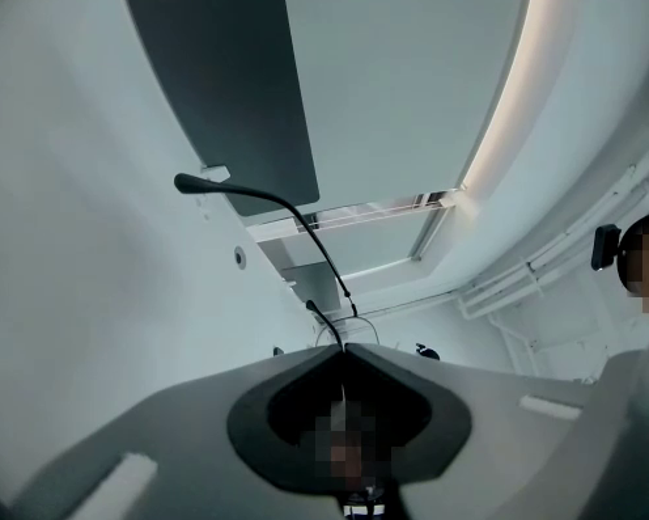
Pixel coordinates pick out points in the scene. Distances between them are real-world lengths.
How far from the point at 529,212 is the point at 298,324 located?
1.648 metres

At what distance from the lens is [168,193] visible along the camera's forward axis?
292mm

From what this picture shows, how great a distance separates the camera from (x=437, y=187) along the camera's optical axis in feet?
2.690

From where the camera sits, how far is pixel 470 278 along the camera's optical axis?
1.965 m

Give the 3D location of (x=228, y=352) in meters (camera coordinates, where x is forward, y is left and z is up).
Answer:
(0.396, 0.213, -0.203)

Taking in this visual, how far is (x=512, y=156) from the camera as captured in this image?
50.9 centimetres

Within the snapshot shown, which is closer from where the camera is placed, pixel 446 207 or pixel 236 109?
pixel 236 109

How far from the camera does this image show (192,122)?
0.307 m

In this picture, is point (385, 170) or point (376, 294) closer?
point (385, 170)

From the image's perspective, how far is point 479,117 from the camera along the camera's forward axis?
501mm

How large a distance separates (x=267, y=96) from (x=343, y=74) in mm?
262

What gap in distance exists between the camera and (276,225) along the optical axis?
3.324 ft

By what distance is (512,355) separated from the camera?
1.803 metres

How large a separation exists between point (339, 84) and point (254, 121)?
0.282m

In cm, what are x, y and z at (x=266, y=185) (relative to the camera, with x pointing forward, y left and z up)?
(47.0, 14.8, 18.5)

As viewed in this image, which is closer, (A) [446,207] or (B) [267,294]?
(B) [267,294]

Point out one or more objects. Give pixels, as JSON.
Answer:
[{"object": "glowing light strip", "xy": [521, 91]}]
